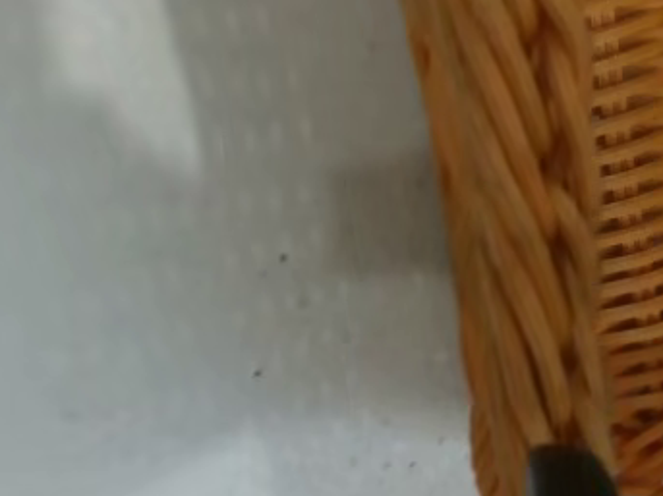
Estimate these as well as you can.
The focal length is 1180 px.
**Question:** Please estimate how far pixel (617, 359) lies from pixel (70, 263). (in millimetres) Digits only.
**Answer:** 108

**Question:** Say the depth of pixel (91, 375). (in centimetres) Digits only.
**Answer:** 21.3

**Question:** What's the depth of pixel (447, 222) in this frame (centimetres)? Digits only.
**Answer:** 22.7

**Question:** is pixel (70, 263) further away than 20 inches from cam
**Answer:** No

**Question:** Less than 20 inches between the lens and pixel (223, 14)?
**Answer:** Yes

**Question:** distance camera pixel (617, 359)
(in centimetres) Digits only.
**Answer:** 23.5

